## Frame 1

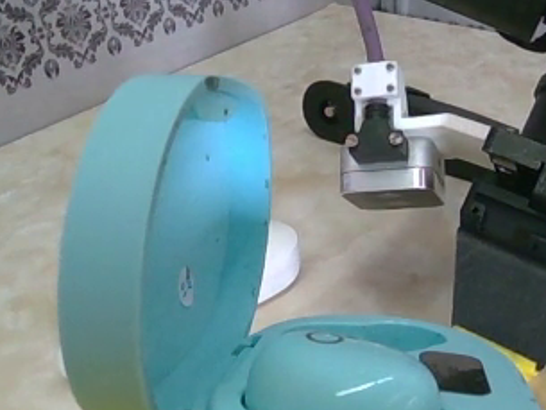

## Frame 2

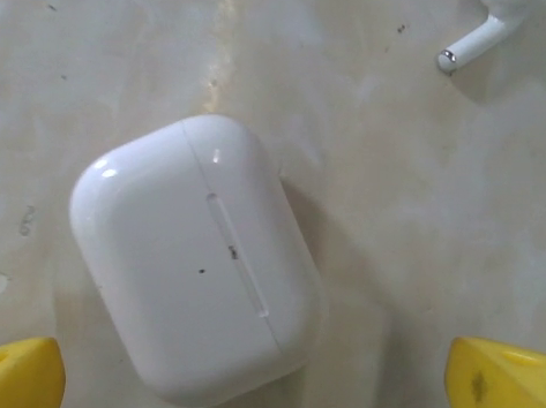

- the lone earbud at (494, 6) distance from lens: 11.6 cm.
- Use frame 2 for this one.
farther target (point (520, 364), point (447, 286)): Point (447, 286).
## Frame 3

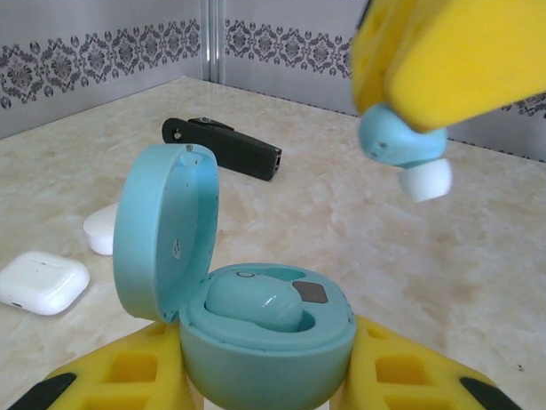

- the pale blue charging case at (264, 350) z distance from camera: 6.1 cm.
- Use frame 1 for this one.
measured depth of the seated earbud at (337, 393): 7.0 cm.
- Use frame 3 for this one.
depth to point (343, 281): 28.6 cm.
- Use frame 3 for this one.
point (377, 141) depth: 8.2 cm.
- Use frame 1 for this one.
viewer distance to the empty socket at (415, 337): 10.4 cm.
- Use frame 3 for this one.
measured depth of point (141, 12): 57.7 cm.
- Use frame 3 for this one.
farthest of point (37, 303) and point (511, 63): Point (37, 303).
